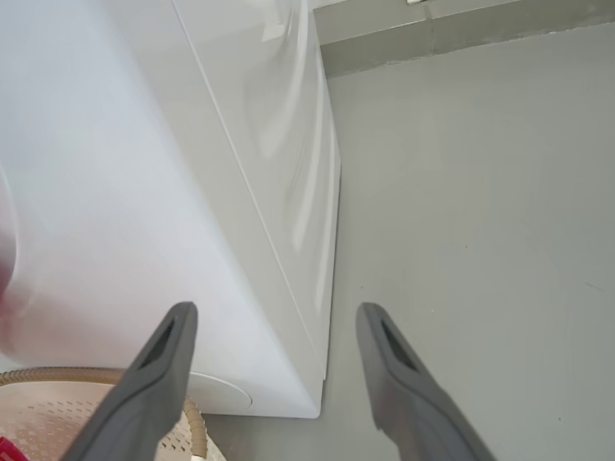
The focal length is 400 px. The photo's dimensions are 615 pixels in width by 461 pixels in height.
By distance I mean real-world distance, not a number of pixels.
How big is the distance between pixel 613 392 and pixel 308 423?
306mm

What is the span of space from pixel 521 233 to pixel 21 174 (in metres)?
0.571

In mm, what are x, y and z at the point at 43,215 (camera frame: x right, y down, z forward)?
(-150, -9, 214)

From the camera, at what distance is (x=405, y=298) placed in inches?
20.89

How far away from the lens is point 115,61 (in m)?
0.155

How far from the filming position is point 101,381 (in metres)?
0.346

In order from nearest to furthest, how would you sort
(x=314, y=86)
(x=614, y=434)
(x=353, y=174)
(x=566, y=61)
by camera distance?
1. (x=614, y=434)
2. (x=314, y=86)
3. (x=353, y=174)
4. (x=566, y=61)

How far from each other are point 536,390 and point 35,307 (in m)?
0.478

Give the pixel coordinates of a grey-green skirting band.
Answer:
(517,11)

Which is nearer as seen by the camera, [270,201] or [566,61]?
[270,201]

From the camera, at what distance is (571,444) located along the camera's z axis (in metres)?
0.374

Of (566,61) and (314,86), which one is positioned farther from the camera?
(566,61)

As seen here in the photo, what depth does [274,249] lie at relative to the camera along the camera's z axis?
11.98 inches

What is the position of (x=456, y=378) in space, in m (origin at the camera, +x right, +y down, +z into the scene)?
(0.163, 0.163, 0.440)

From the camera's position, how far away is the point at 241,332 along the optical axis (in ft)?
0.941

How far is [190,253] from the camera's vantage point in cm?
22.9

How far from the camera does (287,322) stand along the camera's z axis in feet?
1.065

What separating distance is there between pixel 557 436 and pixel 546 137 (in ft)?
1.609
